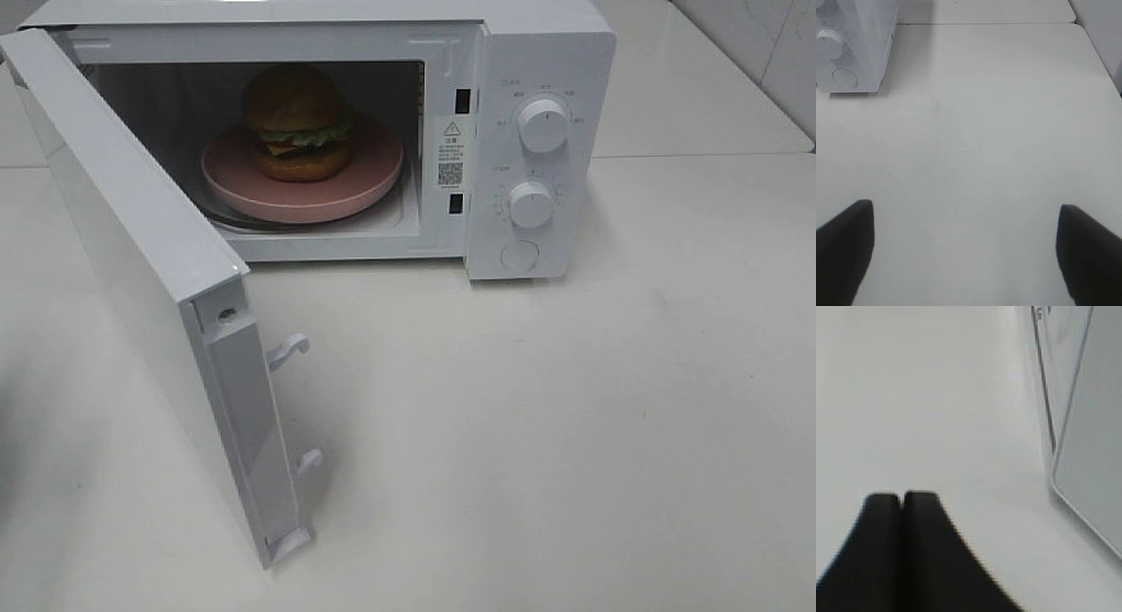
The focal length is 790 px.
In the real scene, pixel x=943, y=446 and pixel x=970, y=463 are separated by 0.8 inches, point to point.
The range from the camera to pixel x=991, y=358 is 20.6 inches.
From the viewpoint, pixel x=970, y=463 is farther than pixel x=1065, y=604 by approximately 2.7 inches.
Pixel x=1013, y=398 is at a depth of 19.4 inches.
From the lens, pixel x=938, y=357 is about 20.5 inches away.
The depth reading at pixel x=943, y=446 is 17.8 inches.
